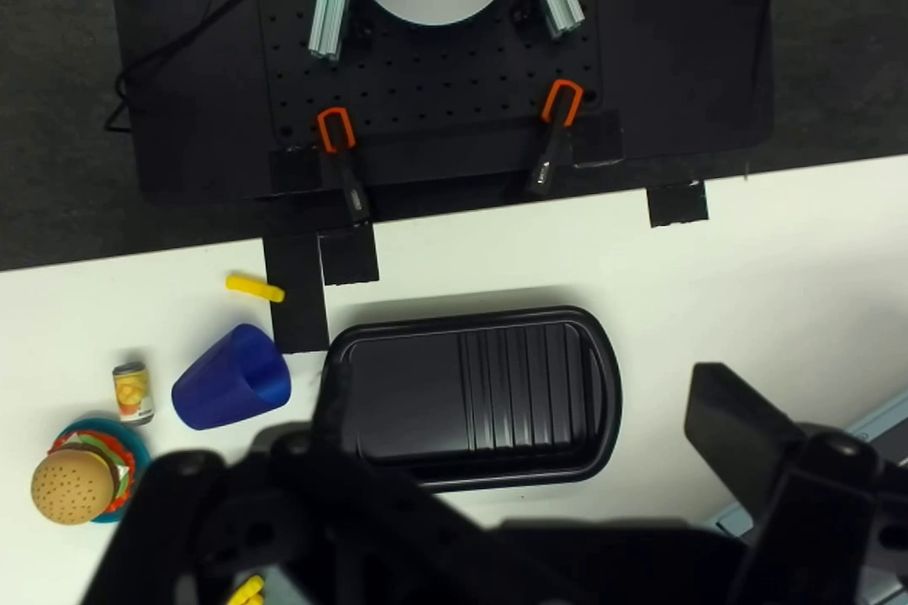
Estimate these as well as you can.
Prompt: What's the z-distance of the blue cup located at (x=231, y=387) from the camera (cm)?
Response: Roughly 50.4 centimetres.

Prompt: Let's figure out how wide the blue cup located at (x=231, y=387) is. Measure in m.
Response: Around 0.067 metres, I'd say.

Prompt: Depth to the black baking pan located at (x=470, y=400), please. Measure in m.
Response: Depth: 0.552 metres.

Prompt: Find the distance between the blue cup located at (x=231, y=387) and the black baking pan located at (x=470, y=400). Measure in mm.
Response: Roughly 207 millimetres.

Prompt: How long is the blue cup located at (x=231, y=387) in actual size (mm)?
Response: I'd guess 101 millimetres.

